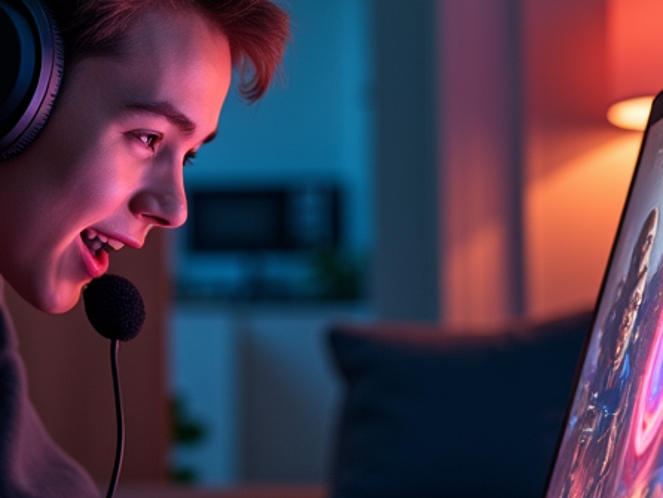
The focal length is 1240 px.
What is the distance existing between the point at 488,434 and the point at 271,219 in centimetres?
386

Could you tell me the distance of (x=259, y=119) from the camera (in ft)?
20.7

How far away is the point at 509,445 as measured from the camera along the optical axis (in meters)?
2.07

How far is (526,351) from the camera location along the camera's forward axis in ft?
7.14

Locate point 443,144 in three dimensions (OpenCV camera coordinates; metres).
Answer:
(0.27, -0.25, 3.05)

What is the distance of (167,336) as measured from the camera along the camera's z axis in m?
3.00

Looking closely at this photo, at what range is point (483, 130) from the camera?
305 centimetres

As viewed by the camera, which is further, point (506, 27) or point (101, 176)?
point (506, 27)

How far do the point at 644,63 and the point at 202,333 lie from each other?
2393 mm

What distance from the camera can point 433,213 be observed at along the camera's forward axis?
3878mm

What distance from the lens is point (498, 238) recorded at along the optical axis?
3.05 meters

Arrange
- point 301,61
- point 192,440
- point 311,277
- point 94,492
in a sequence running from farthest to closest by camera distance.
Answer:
1. point 301,61
2. point 311,277
3. point 192,440
4. point 94,492

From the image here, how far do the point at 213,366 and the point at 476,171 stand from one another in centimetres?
189

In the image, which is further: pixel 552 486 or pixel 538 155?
pixel 538 155

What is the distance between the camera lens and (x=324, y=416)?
481 cm

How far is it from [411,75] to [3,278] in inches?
117

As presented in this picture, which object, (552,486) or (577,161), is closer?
(552,486)

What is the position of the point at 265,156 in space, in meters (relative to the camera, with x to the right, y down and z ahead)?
(-0.34, -0.47, 6.36)

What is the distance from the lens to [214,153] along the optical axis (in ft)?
21.0

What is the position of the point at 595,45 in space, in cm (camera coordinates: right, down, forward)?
(61, -48, 302)

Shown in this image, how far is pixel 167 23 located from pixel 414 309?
2983 millimetres

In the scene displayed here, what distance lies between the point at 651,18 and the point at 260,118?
3817 millimetres

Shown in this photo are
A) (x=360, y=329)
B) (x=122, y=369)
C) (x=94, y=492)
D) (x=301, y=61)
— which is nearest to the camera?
(x=94, y=492)
